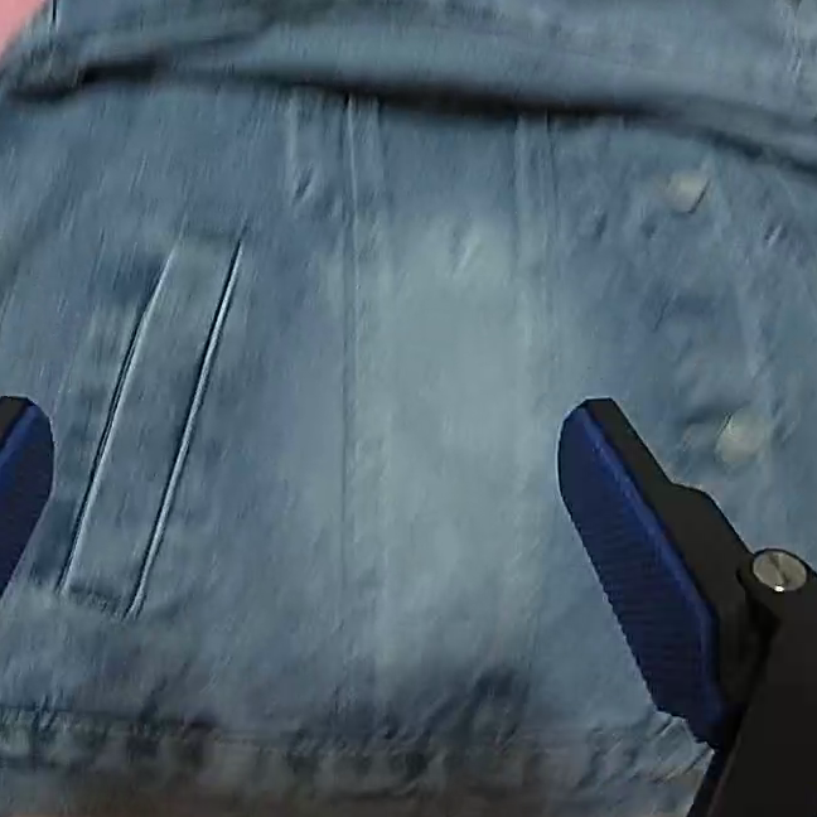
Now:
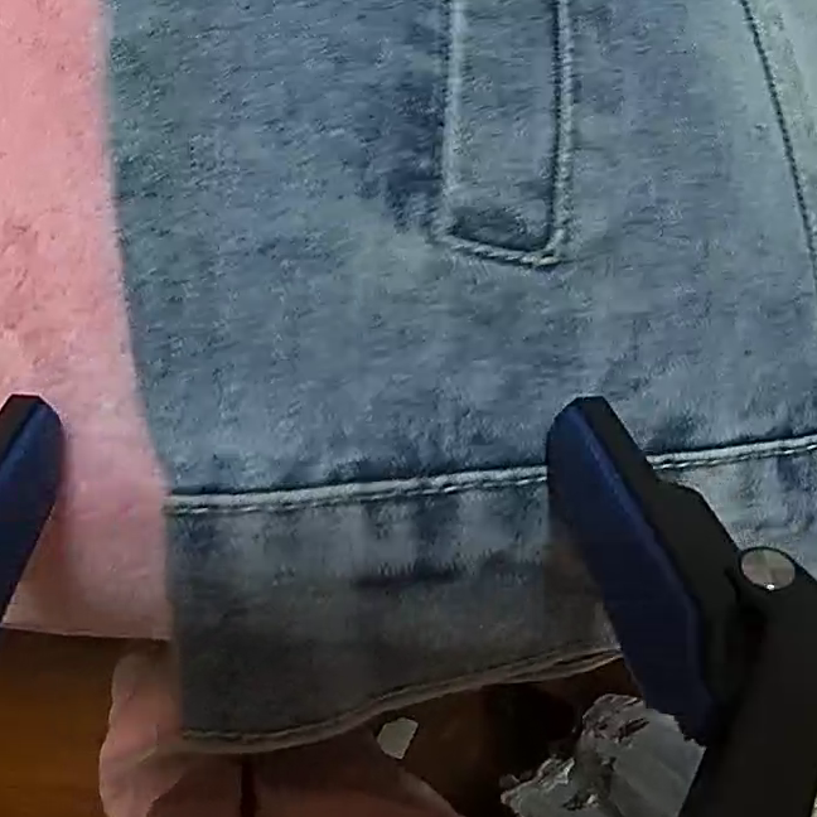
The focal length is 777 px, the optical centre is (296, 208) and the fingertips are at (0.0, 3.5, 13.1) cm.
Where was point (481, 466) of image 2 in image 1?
[72, 718]
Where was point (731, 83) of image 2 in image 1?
[304, 504]
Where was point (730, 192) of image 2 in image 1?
[274, 584]
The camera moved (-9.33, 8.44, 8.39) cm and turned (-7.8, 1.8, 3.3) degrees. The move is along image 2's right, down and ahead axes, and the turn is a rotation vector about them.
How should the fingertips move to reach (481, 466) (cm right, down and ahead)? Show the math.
In image 1: (72, 718)
Lens distortion: too large to triangulate
Depth by eye ≈ 11.6 cm
Right of the camera ≈ 2.9 cm
Down from the camera ≈ 4.1 cm
Offset = (right, down, depth) - fingertips = (2.9, 4.1, 11.6) - (0.0, 3.5, 13.1) = (2.9, 0.6, -1.5) cm
Is that point where the fingertips would close? maybe
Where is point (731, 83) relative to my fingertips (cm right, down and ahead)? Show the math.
In image 1: (304, 504)
Lens distortion: too large to triangulate
Depth by eye ≈ 14.6 cm
Right of the camera ≈ 9.3 cm
Down from the camera ≈ -2.7 cm
Offset = (right, down, depth) - fingertips = (9.3, -2.7, 14.6) - (0.0, 3.5, 13.1) = (9.3, -6.2, 1.5) cm
Is that point where the fingertips would close? no
